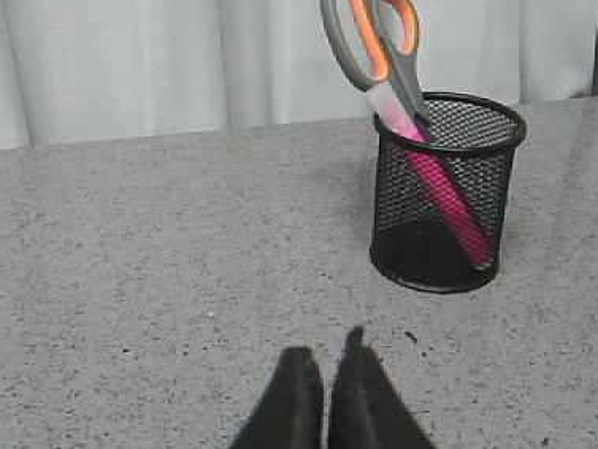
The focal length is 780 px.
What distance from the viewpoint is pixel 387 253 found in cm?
48.0

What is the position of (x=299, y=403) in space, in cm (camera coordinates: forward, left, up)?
(9.4, 0.0, -2.1)

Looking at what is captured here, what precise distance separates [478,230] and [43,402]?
250 millimetres

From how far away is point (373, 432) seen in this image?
8.8 cm

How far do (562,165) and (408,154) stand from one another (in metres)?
0.236

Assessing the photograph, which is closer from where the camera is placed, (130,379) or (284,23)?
(130,379)

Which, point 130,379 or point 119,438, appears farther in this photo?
point 130,379

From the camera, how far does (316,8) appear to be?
2.079 feet

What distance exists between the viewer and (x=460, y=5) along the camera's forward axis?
0.661 metres

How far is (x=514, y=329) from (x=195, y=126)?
1.104 feet

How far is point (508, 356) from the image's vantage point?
16.51 inches

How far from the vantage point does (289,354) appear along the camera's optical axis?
108mm

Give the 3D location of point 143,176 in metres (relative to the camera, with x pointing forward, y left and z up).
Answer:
(0.598, 0.118, 0.036)

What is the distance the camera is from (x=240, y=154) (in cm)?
63.2

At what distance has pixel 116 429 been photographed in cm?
37.5

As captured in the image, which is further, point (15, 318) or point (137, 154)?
point (137, 154)

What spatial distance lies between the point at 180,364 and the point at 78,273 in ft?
0.363
